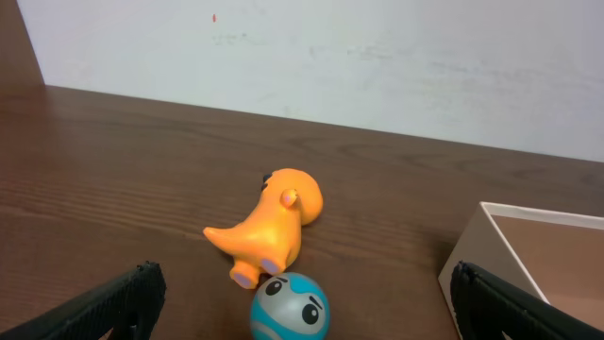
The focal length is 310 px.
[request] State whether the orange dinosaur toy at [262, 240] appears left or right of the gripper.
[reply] Left, that's it.
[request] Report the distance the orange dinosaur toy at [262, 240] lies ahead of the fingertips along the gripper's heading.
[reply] The orange dinosaur toy at [262, 240]: 0.134 meters.
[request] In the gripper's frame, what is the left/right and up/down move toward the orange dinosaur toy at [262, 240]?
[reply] The gripper should go 0.034 meters left and 0.093 meters down.
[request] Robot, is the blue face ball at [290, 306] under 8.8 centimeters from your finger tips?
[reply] No
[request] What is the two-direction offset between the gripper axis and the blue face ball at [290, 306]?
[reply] The sideways and vertical offset from the gripper's axis to the blue face ball at [290, 306] is 0.009 meters left and 0.101 meters down.
